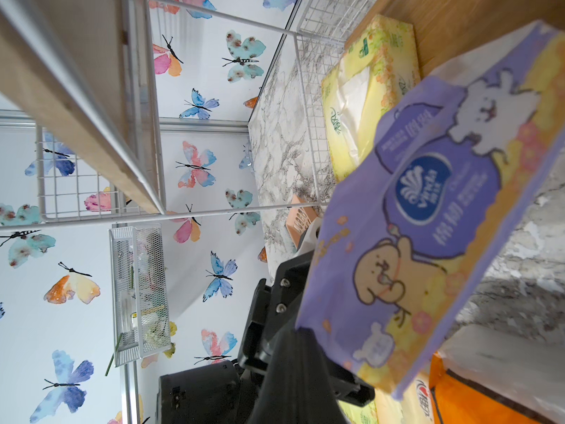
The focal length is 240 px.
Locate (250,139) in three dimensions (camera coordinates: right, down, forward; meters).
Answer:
(-0.100, -0.218, 0.763)

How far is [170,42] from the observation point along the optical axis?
504 millimetres

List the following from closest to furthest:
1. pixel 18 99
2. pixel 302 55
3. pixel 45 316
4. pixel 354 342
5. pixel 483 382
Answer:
1. pixel 18 99
2. pixel 354 342
3. pixel 483 382
4. pixel 302 55
5. pixel 45 316

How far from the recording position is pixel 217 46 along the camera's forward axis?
1.733 feet

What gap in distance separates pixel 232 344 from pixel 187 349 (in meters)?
0.129

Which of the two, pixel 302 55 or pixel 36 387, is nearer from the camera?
pixel 302 55

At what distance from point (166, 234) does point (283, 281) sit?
65.6cm

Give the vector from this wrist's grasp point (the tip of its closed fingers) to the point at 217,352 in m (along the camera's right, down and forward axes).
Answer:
(-0.197, 0.342, 0.622)

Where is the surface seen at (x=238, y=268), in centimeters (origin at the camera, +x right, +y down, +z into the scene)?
(-14.2, 17.1, 77.8)

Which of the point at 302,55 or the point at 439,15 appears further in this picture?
the point at 302,55

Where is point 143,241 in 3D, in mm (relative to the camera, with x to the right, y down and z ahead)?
(-313, 62, 546)

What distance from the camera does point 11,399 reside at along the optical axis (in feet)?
1.827

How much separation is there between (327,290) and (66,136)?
0.095m

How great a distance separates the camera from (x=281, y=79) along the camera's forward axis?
20.34 inches

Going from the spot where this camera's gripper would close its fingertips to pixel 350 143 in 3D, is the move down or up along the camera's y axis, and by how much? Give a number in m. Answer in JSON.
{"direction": "up", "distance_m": 0.114}

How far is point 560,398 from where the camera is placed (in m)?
0.117

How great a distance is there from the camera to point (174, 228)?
2.397 feet

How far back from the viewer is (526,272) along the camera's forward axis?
168 mm

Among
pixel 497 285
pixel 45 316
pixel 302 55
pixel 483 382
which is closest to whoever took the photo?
pixel 483 382

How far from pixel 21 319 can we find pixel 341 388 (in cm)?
81.1

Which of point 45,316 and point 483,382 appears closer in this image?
point 483,382

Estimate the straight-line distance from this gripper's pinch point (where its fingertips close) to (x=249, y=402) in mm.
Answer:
117

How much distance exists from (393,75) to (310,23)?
274mm

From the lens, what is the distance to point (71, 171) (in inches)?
25.89

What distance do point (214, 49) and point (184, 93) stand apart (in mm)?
167

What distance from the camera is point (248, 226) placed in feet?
2.660

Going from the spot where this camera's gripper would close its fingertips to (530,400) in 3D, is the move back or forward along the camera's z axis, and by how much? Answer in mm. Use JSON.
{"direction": "forward", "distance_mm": 28}
